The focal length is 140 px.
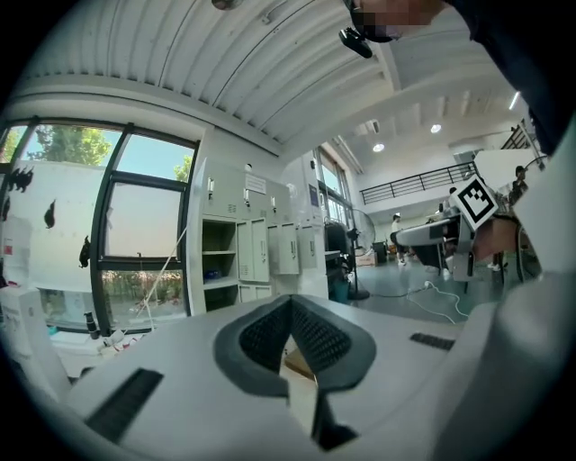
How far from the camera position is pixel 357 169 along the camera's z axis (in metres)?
5.79

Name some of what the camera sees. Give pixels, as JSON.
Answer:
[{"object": "mezzanine railing", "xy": [418, 184]}]

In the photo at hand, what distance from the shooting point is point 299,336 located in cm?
9.1

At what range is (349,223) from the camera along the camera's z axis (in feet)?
16.35

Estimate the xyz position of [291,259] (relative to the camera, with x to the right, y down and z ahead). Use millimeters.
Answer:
(21, 238, 1064)

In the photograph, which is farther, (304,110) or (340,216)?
(340,216)

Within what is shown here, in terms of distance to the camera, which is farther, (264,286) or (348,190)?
(348,190)

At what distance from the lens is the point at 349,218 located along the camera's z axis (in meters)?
5.06

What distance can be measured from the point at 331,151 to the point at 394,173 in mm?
3008

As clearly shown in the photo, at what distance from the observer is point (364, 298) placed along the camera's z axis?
180.8 cm

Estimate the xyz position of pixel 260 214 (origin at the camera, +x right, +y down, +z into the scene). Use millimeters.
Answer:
(-238, -129, 1137)

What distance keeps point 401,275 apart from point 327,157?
4521 mm

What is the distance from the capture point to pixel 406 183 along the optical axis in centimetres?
449.5

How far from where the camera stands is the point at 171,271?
1109 millimetres

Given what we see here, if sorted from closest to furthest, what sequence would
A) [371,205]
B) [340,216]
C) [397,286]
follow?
1. [397,286]
2. [340,216]
3. [371,205]

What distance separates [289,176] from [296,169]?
0.32m

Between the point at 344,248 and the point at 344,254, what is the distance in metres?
0.14

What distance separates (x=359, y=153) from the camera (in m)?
5.45
